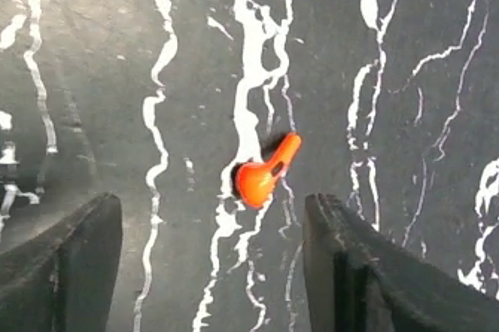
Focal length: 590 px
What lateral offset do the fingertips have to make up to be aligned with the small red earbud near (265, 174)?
0.7 inches to the right.
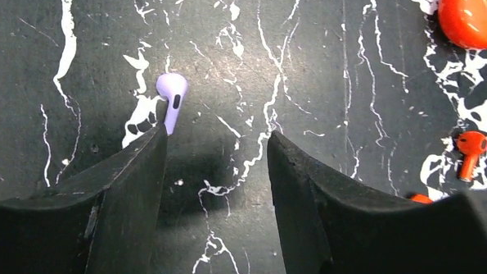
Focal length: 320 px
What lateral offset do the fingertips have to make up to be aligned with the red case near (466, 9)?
5.9 inches to the right.
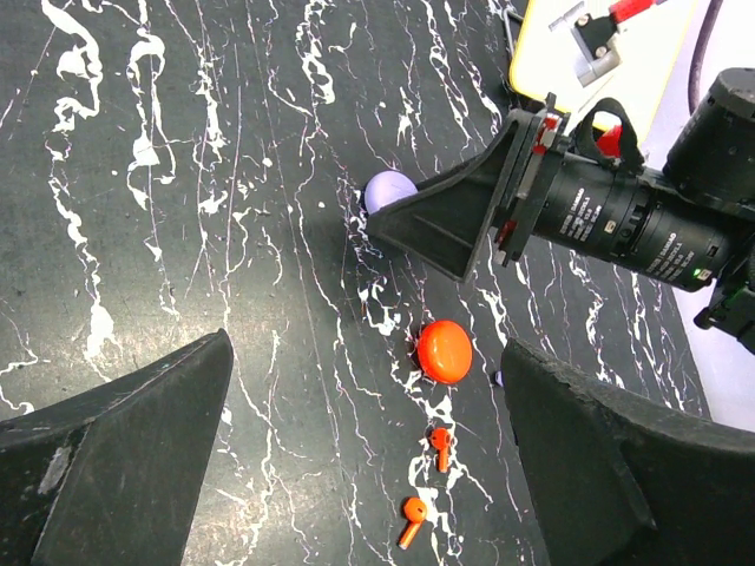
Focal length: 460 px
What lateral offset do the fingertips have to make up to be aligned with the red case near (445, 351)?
2.3 inches to the right.
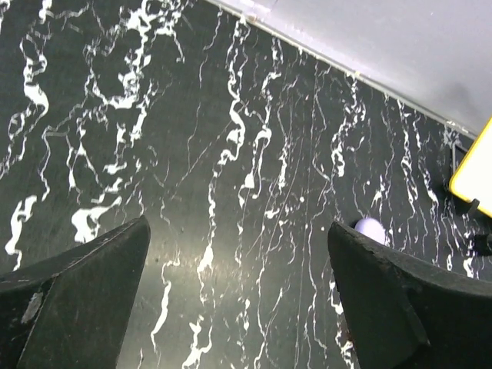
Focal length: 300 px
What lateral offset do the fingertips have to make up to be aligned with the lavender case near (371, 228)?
7.2 inches to the right.
